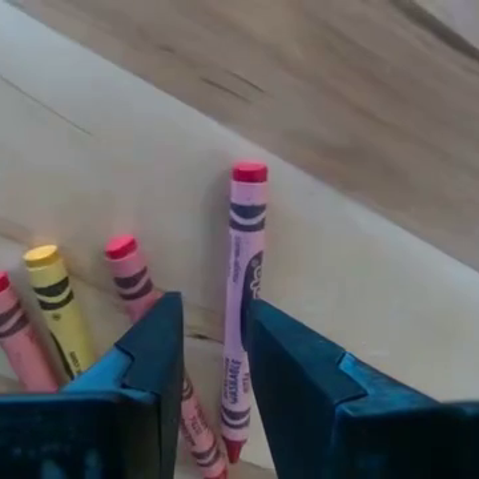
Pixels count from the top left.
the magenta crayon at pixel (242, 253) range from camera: 10.6 cm.
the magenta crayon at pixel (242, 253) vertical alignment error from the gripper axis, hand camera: Up 1.5 cm.
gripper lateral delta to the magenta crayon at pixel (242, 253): Right 0.4 cm.
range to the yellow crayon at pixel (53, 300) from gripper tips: 4.3 cm.
